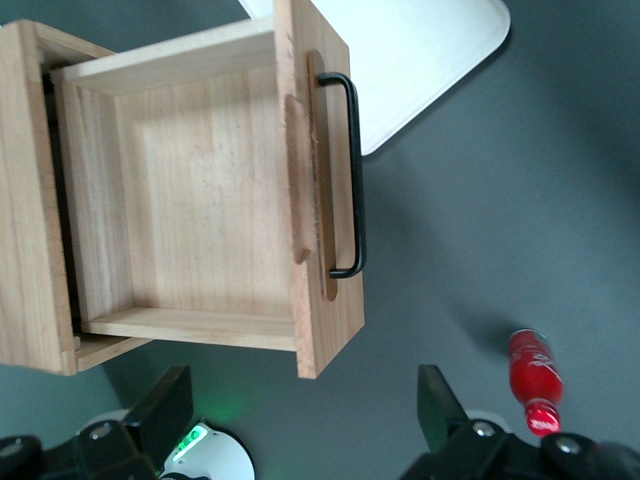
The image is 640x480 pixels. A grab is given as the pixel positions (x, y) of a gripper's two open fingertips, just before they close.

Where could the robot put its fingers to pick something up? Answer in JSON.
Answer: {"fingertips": [[505, 416], [573, 386]]}

